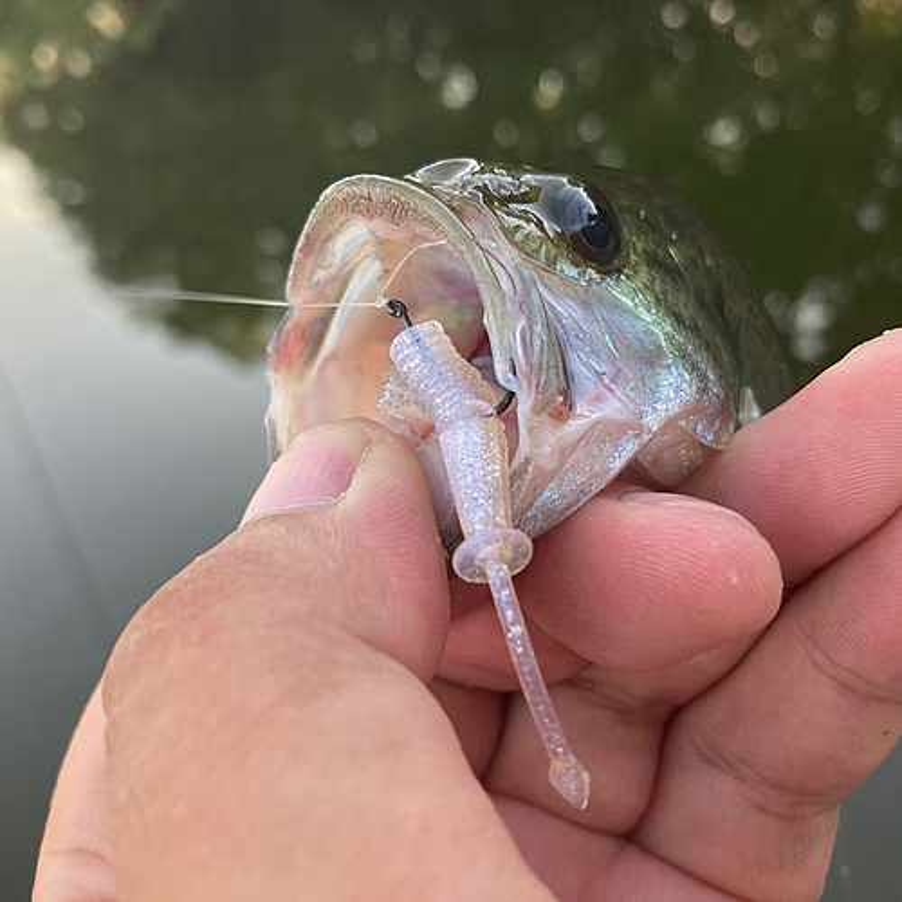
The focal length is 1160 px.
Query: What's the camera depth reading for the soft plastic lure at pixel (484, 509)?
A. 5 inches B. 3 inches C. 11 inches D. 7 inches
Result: A
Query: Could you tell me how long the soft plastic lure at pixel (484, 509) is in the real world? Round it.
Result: 2 inches
